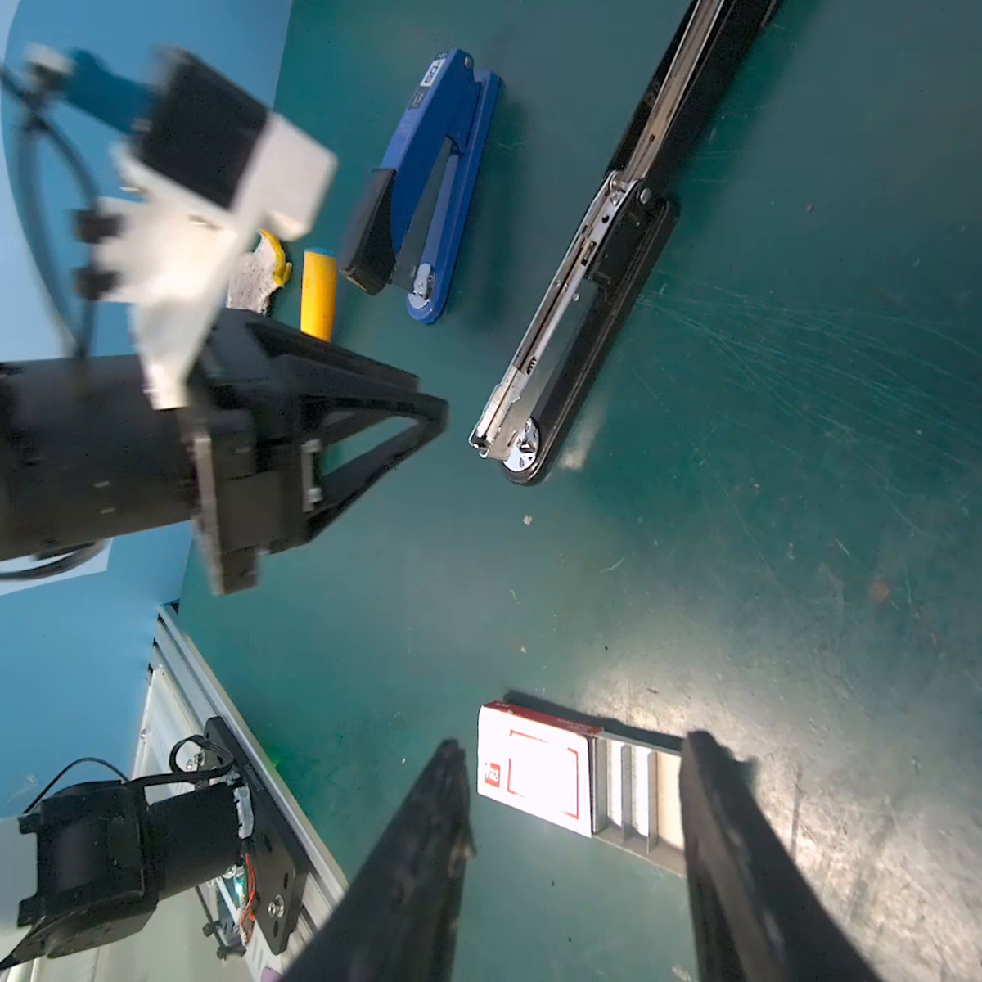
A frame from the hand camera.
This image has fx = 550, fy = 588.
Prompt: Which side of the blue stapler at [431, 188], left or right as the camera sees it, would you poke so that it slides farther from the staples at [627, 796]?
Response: right

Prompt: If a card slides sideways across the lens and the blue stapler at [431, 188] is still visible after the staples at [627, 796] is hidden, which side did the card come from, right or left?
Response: right

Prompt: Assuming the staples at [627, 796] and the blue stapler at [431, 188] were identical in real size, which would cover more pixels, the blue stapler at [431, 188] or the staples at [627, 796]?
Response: the staples

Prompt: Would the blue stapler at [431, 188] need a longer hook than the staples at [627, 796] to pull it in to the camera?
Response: yes

